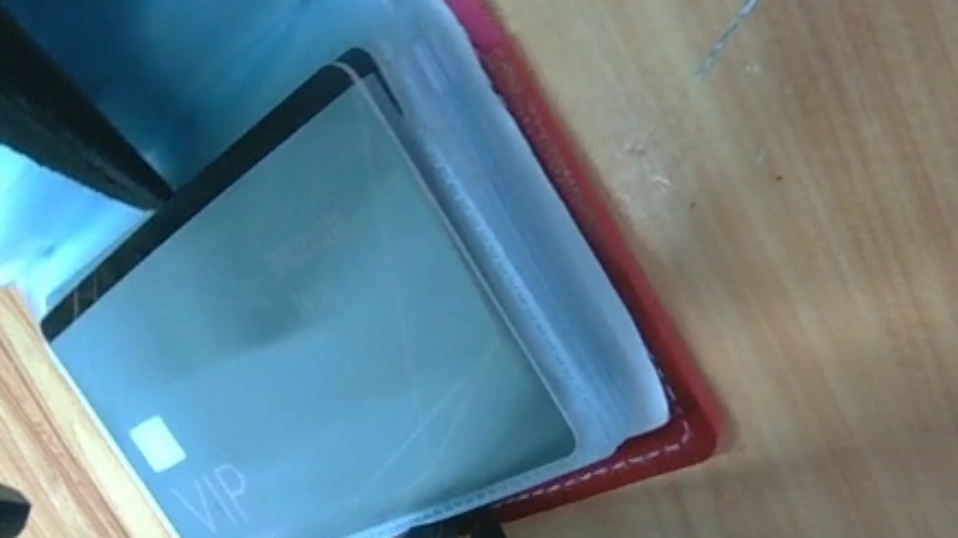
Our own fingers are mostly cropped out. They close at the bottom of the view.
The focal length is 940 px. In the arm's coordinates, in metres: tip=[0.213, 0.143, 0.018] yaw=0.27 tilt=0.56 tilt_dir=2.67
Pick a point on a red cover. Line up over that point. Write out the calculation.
Red cover: pixel (685, 438)
Going straight down, the gripper lands at: (468, 516)
Offset right in the image ~ 0.034 m
Offset up in the image ~ 0.025 m
Image right, in the arm's axes = (cos(yaw), sin(yaw)) = (cos(0.27), sin(0.27)) = (0.964, 0.267)
Image up, in the arm's axes = (-sin(yaw), cos(yaw)) = (-0.267, 0.964)
Move = offset right * image right + offset up * image up = 0.034 * (0.964, 0.267) + 0.025 * (-0.267, 0.964) = (0.026, 0.033) m
New position = tip + move = (0.213, 0.143) + (0.026, 0.033) = (0.239, 0.176) m
Distance to move = sqrt(0.026**2 + 0.033**2) = 0.042 m
Lined up already (within 0.02 m)? 0.042 >= 0.02, so no
